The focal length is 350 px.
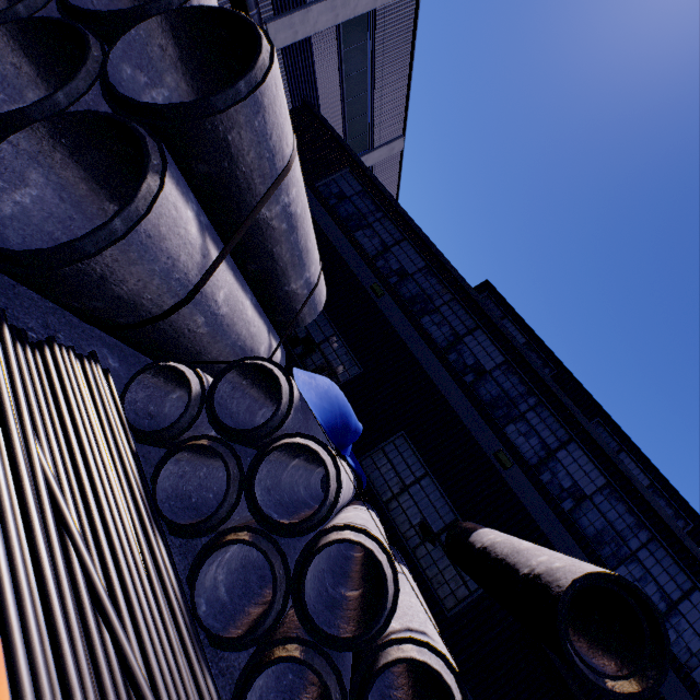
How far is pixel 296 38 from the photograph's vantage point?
1463 cm

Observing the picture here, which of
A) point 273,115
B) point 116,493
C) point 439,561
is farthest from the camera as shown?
point 439,561

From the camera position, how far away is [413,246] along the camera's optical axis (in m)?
11.6

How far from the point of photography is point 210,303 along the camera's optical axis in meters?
4.78

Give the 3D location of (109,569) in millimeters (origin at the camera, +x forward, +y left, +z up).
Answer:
(2494, 1711, -1563)

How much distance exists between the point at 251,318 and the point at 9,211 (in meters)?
3.16

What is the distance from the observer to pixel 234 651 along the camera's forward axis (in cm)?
327

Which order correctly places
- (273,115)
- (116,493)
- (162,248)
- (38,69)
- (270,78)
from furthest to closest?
1. (38,69)
2. (273,115)
3. (270,78)
4. (162,248)
5. (116,493)

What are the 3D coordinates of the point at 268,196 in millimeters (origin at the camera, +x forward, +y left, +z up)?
(4891, 1139, 2147)

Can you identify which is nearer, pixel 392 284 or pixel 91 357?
pixel 91 357

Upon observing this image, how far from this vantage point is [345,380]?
1010 centimetres

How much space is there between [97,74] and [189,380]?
3.77m

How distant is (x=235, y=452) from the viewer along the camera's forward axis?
3920 millimetres

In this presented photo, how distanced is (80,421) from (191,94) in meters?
4.93

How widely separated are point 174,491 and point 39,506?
1878mm

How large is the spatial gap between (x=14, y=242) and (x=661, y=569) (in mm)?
13364

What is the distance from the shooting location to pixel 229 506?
370 cm

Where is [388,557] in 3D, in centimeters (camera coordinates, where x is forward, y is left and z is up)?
(348, -39, -206)

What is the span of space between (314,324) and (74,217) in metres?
6.85

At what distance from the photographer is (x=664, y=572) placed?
26.8 ft

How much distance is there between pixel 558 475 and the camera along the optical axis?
29.6ft

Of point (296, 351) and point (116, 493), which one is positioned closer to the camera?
point (116, 493)

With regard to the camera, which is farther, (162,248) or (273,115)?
(273,115)
